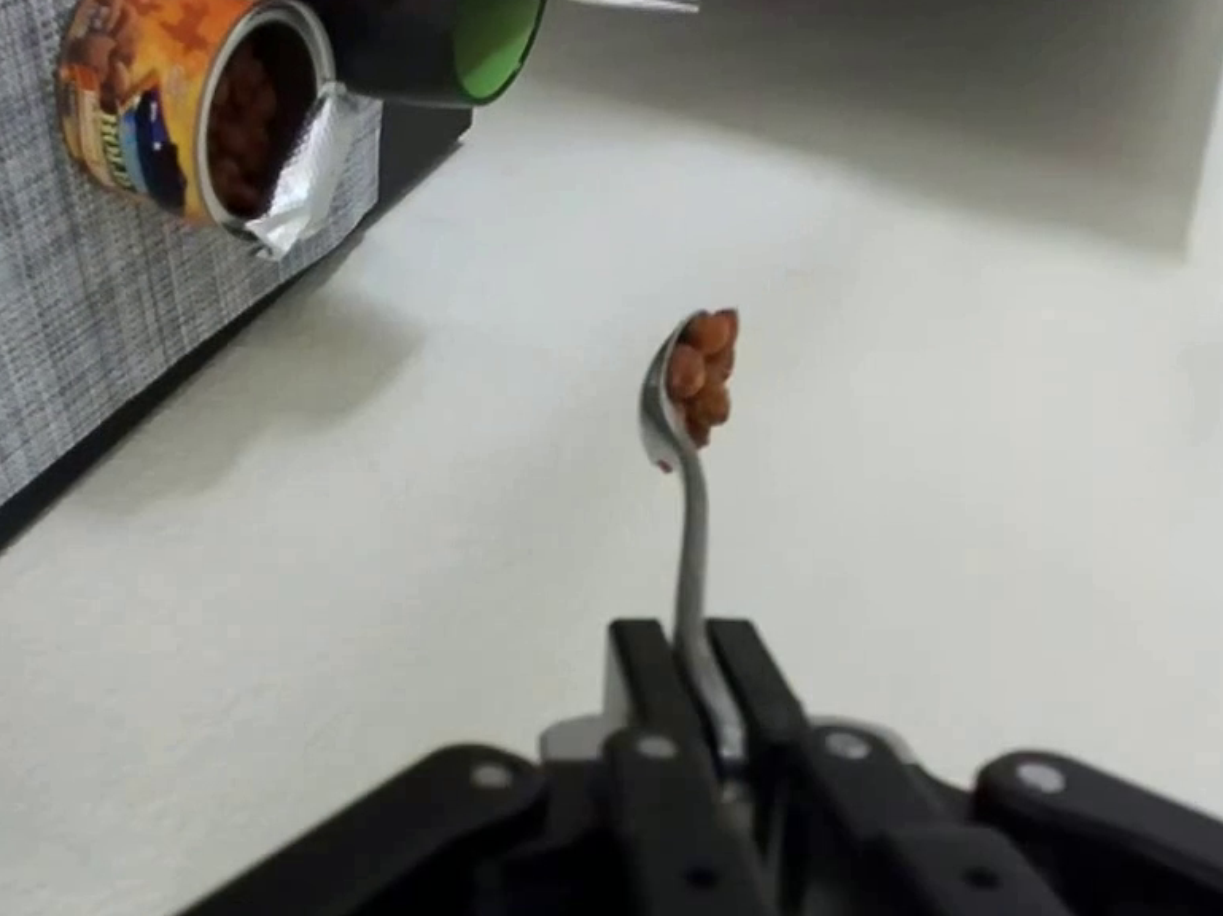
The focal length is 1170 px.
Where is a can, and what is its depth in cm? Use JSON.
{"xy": [183, 121], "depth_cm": 38.5}
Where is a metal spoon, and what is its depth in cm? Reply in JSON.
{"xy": [700, 659], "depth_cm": 15.5}
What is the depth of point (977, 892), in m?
0.095
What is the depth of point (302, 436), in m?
0.535
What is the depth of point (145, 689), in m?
0.438
